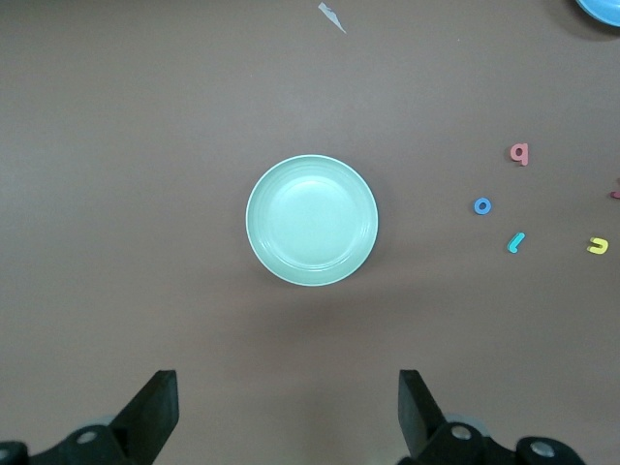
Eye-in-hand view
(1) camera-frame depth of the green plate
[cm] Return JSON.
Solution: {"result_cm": 57.9}
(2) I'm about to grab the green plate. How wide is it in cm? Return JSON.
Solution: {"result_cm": 19.5}
